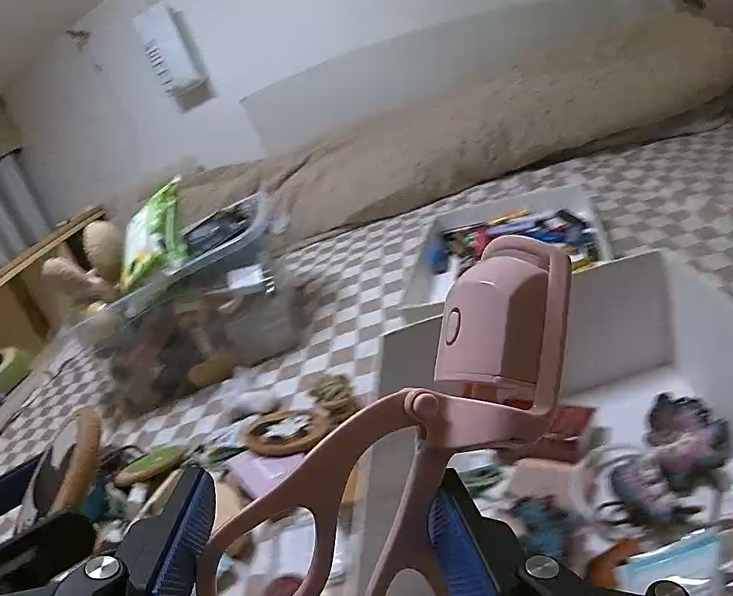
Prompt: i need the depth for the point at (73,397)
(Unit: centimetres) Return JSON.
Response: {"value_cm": 82.4}

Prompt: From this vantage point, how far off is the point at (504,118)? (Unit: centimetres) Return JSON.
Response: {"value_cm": 93.2}

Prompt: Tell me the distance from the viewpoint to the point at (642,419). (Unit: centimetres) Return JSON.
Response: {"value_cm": 32.8}

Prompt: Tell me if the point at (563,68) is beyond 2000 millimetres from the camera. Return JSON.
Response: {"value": false}

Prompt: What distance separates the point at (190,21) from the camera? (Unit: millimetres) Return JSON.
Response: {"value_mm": 1153}

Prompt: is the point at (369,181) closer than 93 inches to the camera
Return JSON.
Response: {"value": true}

